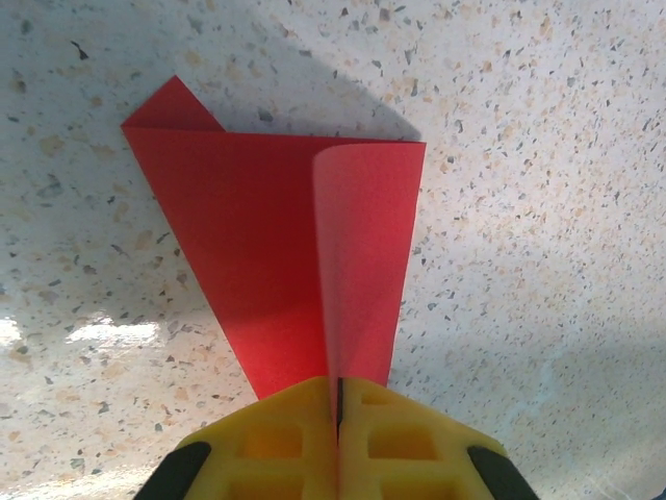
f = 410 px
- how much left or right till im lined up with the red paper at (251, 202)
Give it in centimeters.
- I'd say 2.2 centimeters left.
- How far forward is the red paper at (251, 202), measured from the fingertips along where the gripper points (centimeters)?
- 2.9 centimeters or so.
